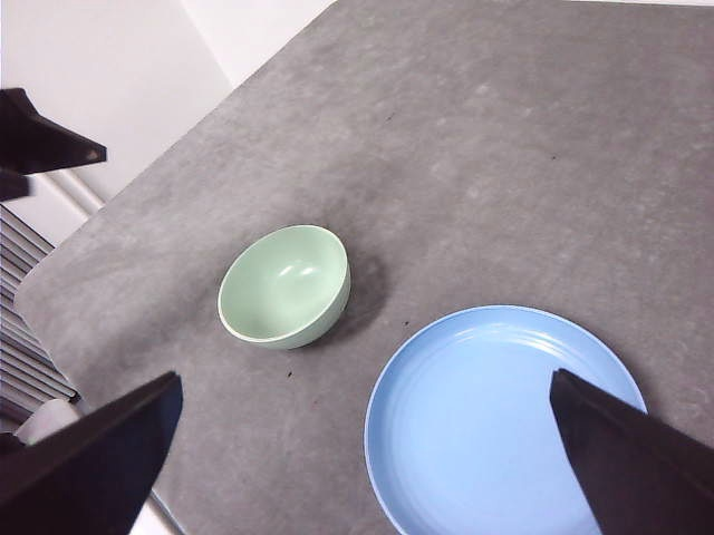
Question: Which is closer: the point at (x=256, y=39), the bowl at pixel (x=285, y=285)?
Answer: the bowl at pixel (x=285, y=285)

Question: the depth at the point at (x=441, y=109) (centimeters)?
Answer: approximately 65.7 cm

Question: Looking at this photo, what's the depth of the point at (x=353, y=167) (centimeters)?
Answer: approximately 64.4 cm

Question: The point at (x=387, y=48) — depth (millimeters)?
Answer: approximately 798 mm

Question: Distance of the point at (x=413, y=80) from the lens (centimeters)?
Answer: approximately 71.9 cm

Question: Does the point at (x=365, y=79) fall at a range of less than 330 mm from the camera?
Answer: no

